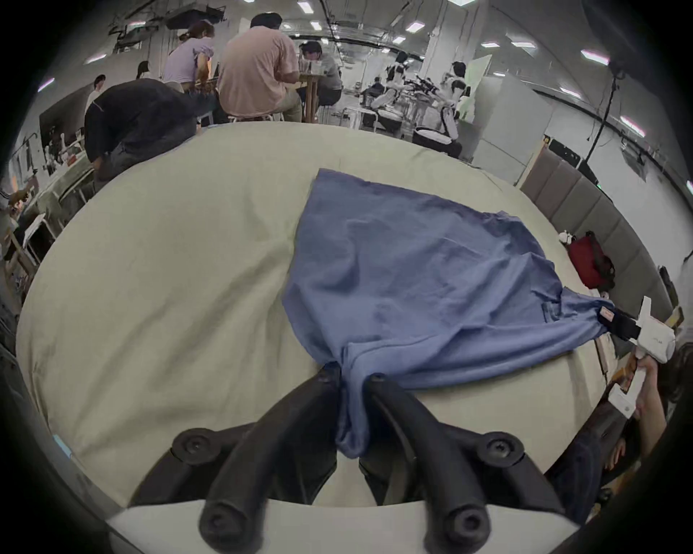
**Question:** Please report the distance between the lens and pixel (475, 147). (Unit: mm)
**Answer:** 2284 mm

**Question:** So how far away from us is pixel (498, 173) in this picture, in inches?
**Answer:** 94.9 in

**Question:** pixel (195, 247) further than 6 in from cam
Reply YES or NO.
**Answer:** YES

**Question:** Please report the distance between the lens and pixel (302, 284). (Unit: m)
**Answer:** 0.215 m

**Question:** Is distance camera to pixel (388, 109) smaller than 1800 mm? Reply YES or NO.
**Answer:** NO

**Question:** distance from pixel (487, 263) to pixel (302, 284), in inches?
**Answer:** 11.2 in

